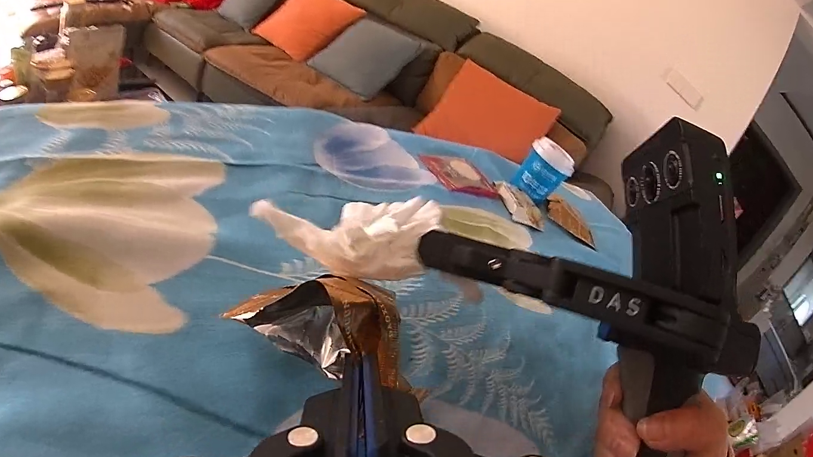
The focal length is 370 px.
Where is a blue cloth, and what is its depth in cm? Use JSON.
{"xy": [53, 358], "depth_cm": 11.3}
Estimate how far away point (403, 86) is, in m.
1.442
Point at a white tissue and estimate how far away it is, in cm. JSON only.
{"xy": [375, 240], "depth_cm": 15.9}
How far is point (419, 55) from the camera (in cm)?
135.5
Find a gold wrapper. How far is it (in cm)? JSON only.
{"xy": [325, 318], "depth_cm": 12.3}
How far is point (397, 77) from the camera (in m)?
1.426
